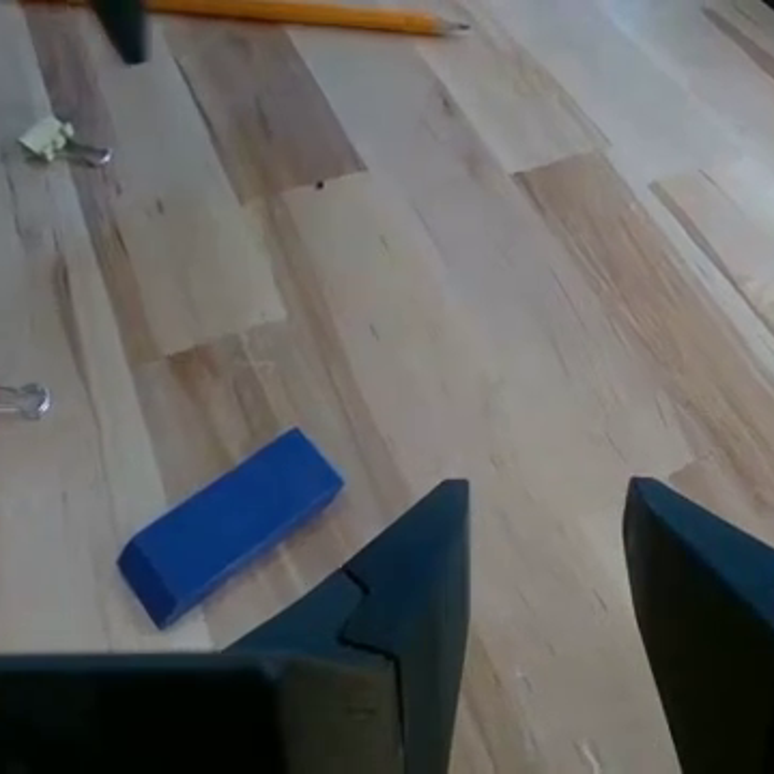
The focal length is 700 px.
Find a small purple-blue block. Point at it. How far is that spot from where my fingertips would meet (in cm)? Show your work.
Where the fingertips would meet: pixel (561, 509), depth ≈ 10.9 cm
Small purple-blue block: pixel (233, 523), depth ≈ 15.8 cm
Forward = object depth - fingertip depth = 15.8 - 10.9 = 4.9 cm
Right of the fingertips ≈ -7.0 cm
Down from the fingertips ≈ 1.2 cm
Distance = √(forward² + right² + down²) = √(4.9² + (-7.0)² + 1.2²) = 8.6 cm
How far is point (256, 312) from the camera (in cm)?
19.8
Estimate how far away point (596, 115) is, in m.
0.265
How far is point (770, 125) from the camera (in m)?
0.274
